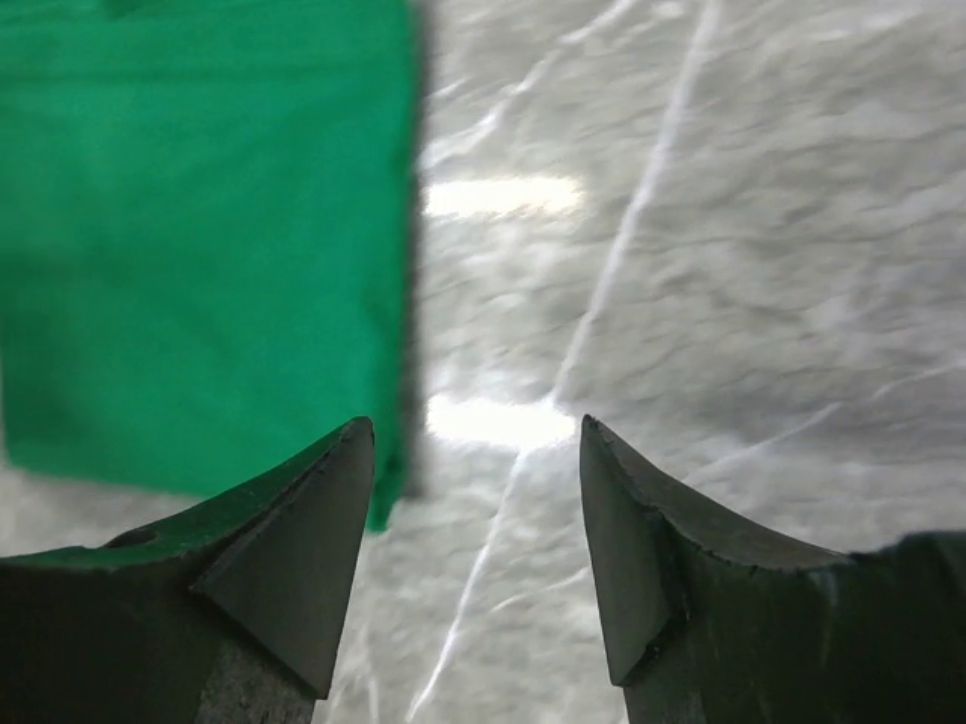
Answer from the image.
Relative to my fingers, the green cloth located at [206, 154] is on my left.
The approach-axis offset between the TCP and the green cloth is 5.3 in.
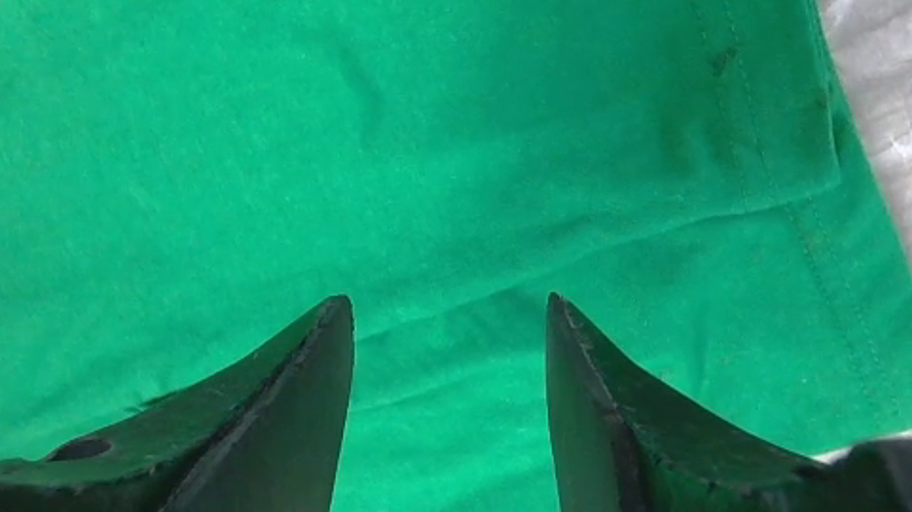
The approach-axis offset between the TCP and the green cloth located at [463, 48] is 2.4 in.
